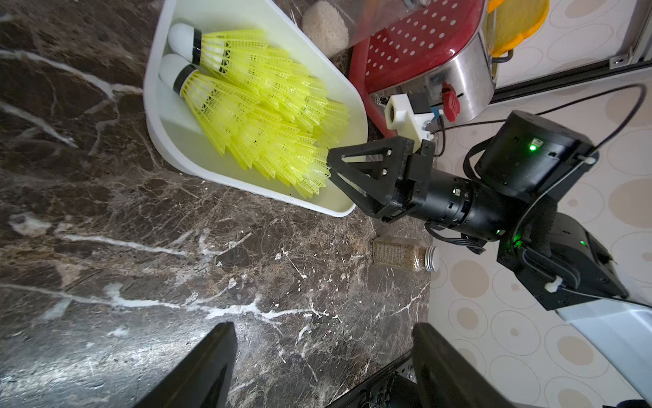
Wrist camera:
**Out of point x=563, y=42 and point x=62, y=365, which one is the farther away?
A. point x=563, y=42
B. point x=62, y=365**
A.

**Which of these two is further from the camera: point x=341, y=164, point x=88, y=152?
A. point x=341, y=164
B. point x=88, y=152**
A.

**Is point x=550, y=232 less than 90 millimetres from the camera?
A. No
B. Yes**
A.

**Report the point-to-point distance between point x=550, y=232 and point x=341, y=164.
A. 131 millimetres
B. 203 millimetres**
B.

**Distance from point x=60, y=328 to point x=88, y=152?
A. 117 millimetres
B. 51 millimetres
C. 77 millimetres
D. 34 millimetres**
A.

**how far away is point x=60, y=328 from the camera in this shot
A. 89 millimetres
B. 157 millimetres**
B.

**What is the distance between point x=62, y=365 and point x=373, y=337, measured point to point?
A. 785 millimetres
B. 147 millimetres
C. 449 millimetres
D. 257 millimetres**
C.

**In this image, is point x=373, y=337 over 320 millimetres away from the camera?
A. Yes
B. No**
A.

